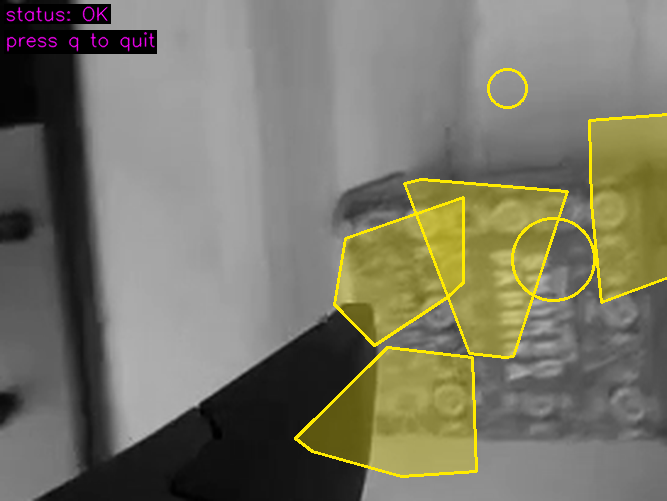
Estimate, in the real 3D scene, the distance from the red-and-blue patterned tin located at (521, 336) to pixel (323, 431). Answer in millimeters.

Around 108 mm.

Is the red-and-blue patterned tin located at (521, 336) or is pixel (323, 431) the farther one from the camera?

The red-and-blue patterned tin located at (521, 336).

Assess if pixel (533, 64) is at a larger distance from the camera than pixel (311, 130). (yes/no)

No.

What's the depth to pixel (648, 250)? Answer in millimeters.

Around 161 mm.

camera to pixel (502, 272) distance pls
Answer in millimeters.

Around 178 mm.

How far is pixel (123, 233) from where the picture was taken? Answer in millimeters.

Around 294 mm.

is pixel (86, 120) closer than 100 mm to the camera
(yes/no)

No.

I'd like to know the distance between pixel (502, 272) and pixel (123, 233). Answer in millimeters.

Around 159 mm.

